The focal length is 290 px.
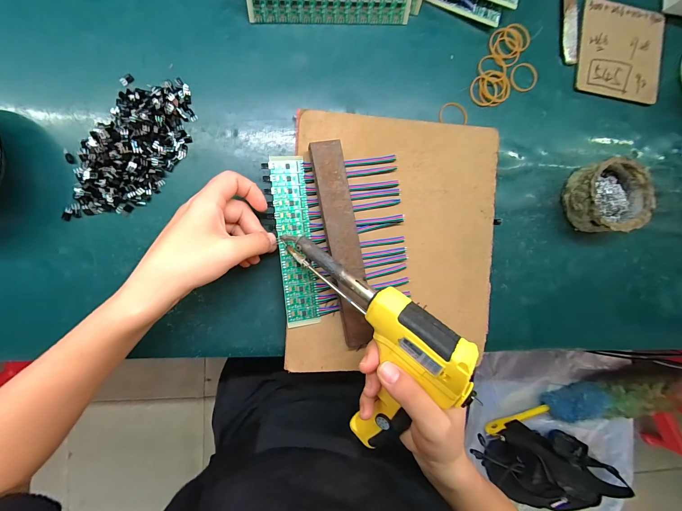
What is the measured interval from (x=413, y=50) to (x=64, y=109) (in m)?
0.35

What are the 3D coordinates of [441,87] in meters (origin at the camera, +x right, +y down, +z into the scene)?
(0.114, -0.190, 0.332)

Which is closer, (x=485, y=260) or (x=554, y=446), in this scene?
(x=485, y=260)

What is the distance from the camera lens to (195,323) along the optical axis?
11.52 inches

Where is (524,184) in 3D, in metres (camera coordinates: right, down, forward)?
(0.219, -0.085, 0.351)

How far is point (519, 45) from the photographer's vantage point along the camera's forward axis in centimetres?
34.4

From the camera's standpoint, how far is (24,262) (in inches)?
10.70

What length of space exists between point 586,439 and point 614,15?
92.1 centimetres

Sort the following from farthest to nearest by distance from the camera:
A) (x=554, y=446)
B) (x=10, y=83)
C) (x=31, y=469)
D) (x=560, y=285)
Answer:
(x=554, y=446) → (x=560, y=285) → (x=10, y=83) → (x=31, y=469)

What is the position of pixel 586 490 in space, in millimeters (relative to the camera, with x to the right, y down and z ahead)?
(603, 578, 722)

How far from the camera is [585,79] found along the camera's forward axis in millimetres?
363

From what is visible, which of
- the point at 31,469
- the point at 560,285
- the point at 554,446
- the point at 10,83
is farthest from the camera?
the point at 554,446

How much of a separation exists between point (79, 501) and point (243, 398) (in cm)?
112.2

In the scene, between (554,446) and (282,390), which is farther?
(554,446)

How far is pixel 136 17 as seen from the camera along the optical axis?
11.12 inches

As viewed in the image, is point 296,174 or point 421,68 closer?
point 296,174

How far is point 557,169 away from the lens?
1.175ft

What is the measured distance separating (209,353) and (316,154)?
0.731 ft

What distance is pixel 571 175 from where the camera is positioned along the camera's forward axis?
35.8 cm

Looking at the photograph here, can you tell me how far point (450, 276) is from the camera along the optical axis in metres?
0.32

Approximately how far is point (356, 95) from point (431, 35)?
115mm

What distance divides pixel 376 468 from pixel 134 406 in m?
1.05

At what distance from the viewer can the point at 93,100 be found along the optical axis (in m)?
0.28
